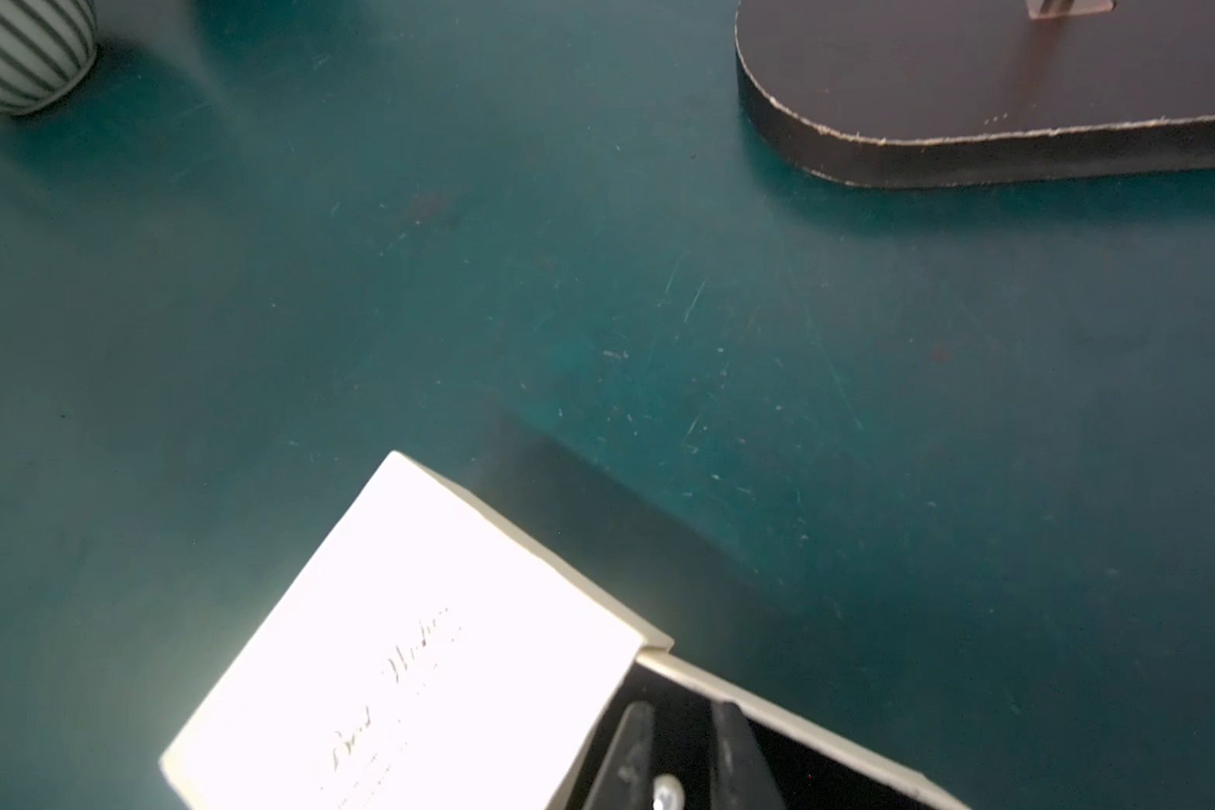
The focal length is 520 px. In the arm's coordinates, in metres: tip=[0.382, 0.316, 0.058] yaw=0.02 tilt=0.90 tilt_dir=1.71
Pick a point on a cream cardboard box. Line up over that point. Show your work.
Cream cardboard box: pixel (375, 762)
Going straight down, the gripper lands at: (676, 735)
Error right in the image ≈ -0.064 m
Error up in the image ≈ -0.006 m
Image right, in the arm's axes = (cos(yaw), sin(yaw)) = (cos(0.02), sin(0.02)) = (1.000, 0.020)
Image up, in the arm's axes = (-sin(yaw), cos(yaw)) = (-0.020, 1.000)
Move = error right * image right + error up * image up = -0.064 * (1.000, 0.020) + (-0.006) * (-0.020, 1.000) = (-0.064, -0.007) m
New position = tip + move = (0.382, 0.316) + (-0.064, -0.007) = (0.318, 0.309) m
Length of the move = sqrt((-0.064)^2 + (-0.007)^2) = 0.064 m
Lined up before moving (within 0.02 m)? 0.064 >= 0.02, so no
